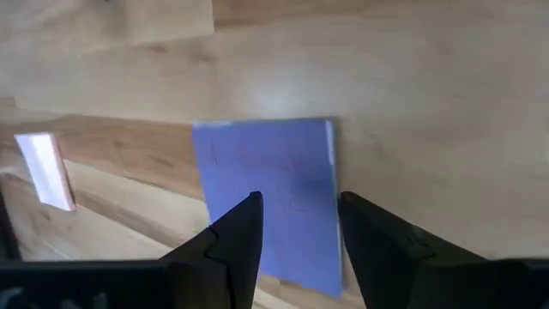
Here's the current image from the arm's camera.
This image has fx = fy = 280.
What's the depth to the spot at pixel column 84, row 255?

0.293 m.

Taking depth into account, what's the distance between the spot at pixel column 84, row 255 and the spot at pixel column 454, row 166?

0.349 m.

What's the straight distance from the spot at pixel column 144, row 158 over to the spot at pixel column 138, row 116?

0.028 m.

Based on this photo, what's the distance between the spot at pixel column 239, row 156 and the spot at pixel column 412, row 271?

0.092 m.

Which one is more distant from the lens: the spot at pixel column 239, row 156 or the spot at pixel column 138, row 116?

The spot at pixel column 138, row 116.

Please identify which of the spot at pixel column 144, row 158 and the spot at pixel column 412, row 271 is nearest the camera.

The spot at pixel column 412, row 271.

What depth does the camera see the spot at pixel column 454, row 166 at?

0.088 m.

